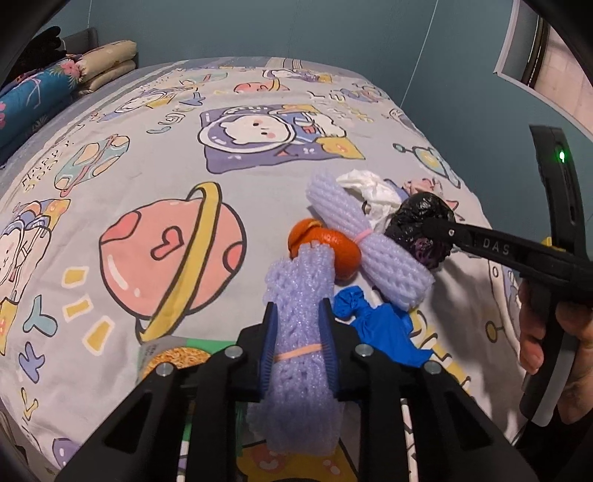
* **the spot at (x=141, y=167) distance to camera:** 26 cm.
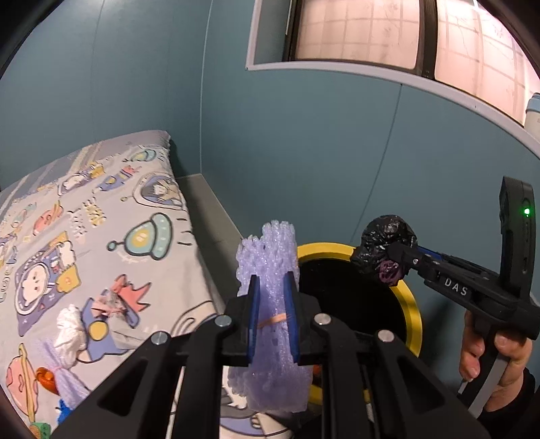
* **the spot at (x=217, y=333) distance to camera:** 7 cm.
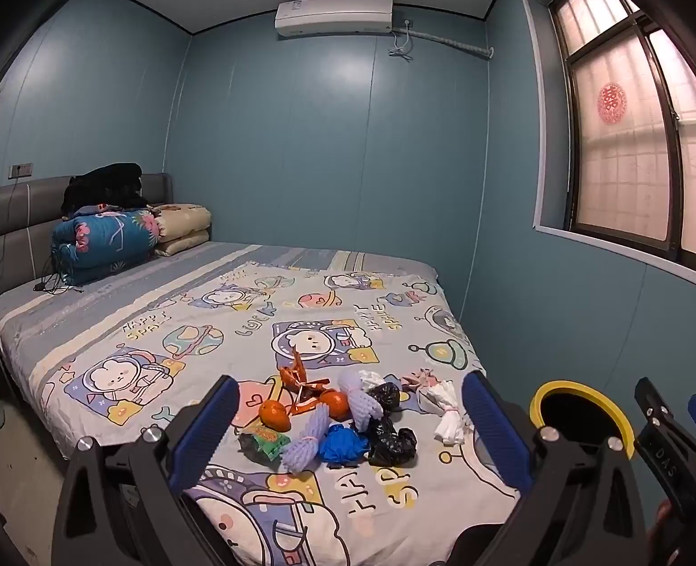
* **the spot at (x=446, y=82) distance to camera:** 152 cm.
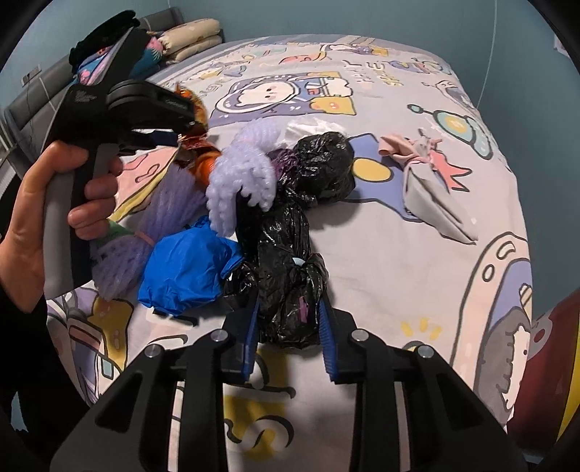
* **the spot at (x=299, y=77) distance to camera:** 40 cm.
